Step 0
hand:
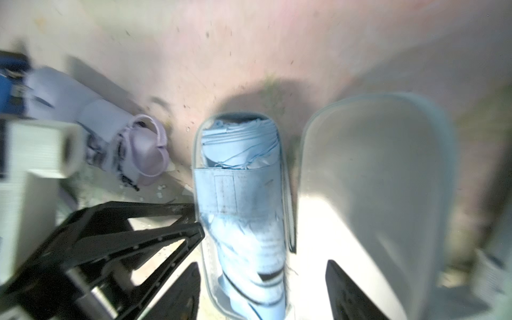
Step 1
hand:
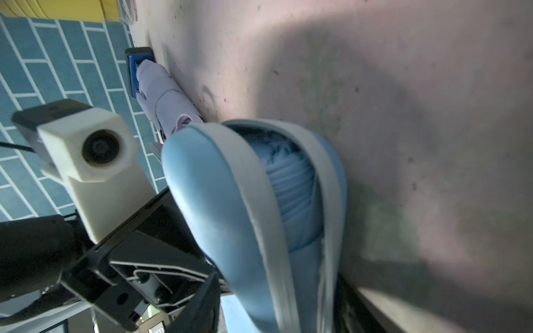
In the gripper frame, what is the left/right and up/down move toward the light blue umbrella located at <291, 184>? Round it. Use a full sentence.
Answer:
The horizontal and vertical correction to target the light blue umbrella located at <291, 184> is 1 centimeter to the right and 6 centimeters up.
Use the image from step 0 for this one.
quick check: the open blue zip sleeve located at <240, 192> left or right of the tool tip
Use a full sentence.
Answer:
The open blue zip sleeve located at <240, 192> is positioned to the gripper's left.
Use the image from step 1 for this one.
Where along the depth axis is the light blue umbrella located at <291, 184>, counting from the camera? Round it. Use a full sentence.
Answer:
The distance between the lens and the light blue umbrella located at <291, 184> is 6 centimeters.
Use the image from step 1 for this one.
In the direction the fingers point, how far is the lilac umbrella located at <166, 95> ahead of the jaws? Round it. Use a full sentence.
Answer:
Ignoring sideways offset, the lilac umbrella located at <166, 95> is ahead of the fingertips along the gripper's pointing direction by 14 centimeters.
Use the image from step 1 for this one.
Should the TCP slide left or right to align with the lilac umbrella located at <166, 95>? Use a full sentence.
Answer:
With the gripper as reference, the lilac umbrella located at <166, 95> sits to the left.
